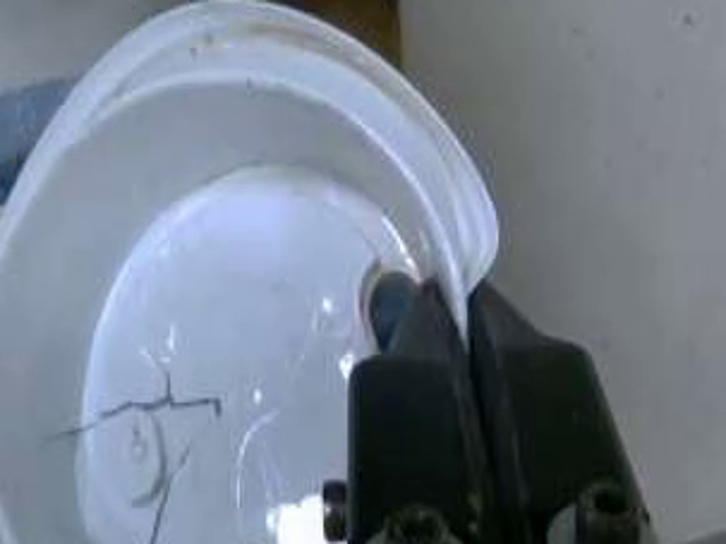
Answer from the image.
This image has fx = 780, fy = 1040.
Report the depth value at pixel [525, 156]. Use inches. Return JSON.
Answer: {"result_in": 12.6}
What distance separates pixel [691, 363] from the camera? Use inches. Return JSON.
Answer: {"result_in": 12.4}
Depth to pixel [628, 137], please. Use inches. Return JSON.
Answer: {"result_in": 11.1}
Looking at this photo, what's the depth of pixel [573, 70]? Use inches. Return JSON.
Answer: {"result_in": 11.3}
